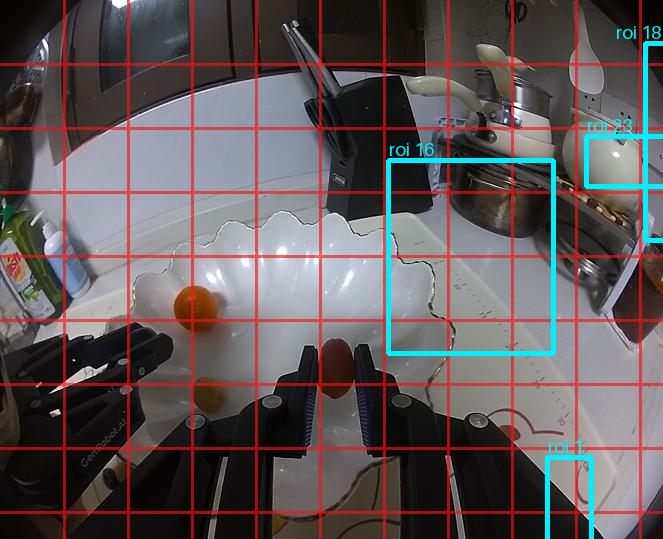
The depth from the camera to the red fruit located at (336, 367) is 11 centimetres.
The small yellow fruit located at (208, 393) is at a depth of 17 centimetres.
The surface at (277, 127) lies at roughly 36 centimetres from the camera.
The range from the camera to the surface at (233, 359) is 22 centimetres.
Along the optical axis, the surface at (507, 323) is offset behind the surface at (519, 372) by 5 centimetres.
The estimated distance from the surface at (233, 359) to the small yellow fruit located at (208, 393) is 5 centimetres.
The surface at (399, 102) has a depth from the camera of 28 centimetres.
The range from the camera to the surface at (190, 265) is 26 centimetres.
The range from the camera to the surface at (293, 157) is 40 centimetres.
